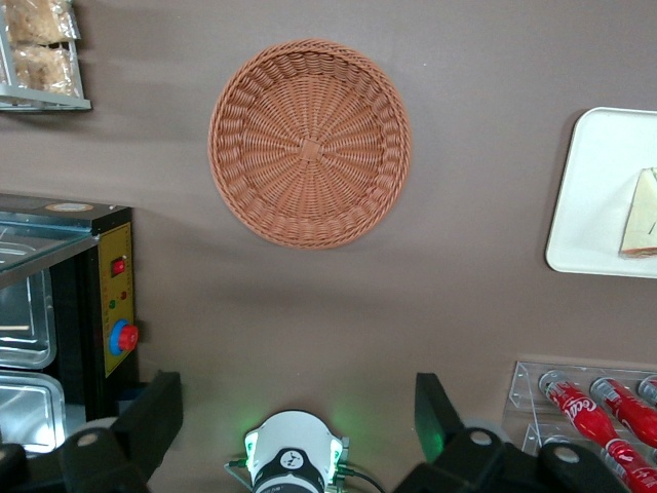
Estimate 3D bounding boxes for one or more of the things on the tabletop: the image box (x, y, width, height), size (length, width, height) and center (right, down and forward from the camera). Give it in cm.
1. round wicker basket: [208, 39, 203, 210], [28.5, 28.3, 5.7], [-2.8, -14.5, 60.3] cm

